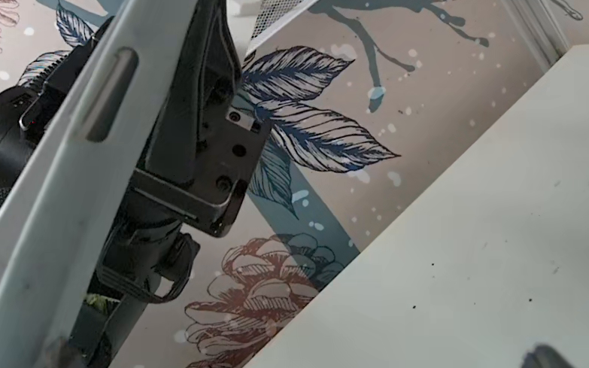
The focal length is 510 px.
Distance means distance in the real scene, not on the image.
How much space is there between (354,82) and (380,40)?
76 mm

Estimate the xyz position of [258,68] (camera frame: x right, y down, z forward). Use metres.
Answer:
(-0.053, -0.164, 0.748)

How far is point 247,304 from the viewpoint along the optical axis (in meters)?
0.805

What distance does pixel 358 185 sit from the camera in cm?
81.6

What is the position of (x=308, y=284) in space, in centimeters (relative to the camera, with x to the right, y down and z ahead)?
(2.4, 13.7, 82.2)

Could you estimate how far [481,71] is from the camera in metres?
0.830

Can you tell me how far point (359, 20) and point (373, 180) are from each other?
0.238m

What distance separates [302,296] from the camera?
2.702ft

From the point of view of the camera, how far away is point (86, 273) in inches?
4.21

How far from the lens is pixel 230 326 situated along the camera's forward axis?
2.640 feet

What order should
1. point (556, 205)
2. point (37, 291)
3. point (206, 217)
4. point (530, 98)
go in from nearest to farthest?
1. point (37, 291)
2. point (206, 217)
3. point (556, 205)
4. point (530, 98)

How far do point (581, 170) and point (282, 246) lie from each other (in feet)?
1.394

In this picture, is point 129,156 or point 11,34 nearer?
point 129,156

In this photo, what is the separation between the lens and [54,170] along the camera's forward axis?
10.3cm

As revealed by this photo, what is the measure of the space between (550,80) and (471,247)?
325 mm

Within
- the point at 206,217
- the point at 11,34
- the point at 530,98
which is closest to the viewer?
the point at 206,217

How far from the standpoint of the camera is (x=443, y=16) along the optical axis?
0.800m

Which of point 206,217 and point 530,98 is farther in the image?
point 530,98

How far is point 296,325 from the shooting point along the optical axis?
726mm

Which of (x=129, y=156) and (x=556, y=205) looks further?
(x=556, y=205)

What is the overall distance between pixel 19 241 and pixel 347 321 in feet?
1.922

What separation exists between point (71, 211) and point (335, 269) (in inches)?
29.24

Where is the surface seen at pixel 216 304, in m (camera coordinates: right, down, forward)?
(-0.113, 0.157, 0.795)
